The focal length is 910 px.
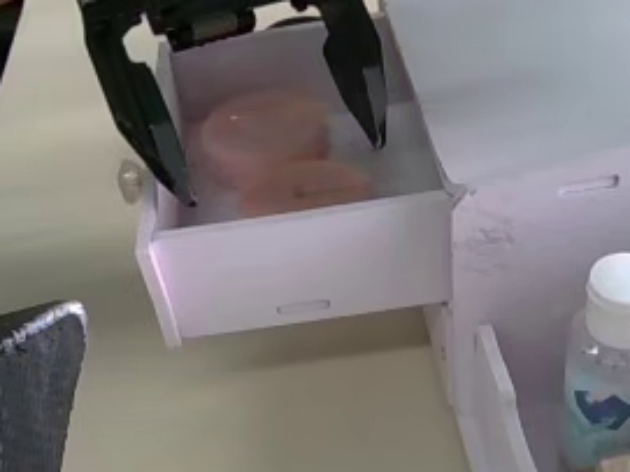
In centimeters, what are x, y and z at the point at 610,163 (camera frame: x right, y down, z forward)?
(9.3, -2.3, 29.0)

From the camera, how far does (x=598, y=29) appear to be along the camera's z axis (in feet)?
1.19

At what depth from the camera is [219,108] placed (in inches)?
15.76

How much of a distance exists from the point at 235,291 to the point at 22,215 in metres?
0.24

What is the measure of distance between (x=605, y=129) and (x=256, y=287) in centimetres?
12.9

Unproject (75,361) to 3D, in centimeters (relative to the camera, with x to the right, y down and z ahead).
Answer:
(-2.3, 1.2, 8.9)

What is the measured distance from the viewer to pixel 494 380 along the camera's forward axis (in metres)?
0.31

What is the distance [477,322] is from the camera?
0.32m

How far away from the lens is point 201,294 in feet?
1.03

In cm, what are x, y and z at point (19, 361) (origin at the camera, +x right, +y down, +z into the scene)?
(-2.4, 1.0, 7.2)

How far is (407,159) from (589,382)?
0.13 metres

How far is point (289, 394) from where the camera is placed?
391 millimetres

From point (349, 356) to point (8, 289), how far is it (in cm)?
18.2

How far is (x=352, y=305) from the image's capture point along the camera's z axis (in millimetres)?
326

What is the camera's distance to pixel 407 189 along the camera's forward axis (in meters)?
0.36

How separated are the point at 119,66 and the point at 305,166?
0.09 meters

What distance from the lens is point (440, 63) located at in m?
0.35
